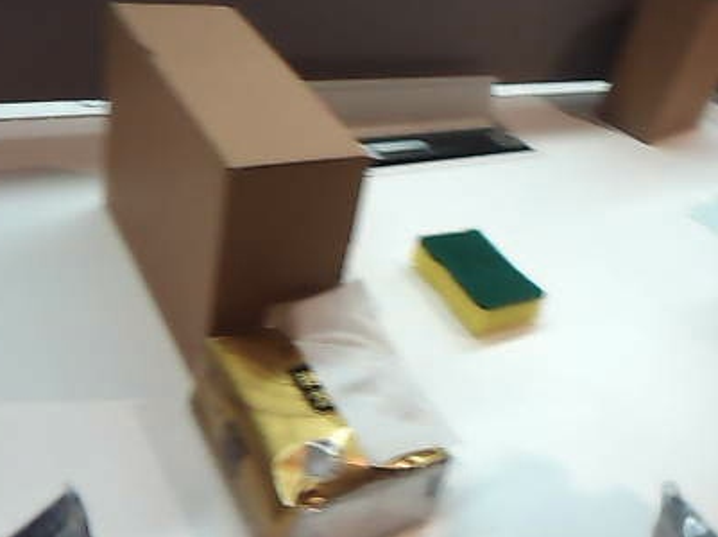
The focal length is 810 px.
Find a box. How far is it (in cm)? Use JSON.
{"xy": [231, 169], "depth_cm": 43.9}
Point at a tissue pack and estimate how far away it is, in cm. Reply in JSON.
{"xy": [316, 502], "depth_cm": 41.1}
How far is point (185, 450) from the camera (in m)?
0.485
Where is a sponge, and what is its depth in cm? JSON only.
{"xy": [487, 294], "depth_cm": 65.8}
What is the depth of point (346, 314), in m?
0.527
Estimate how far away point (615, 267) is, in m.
0.805
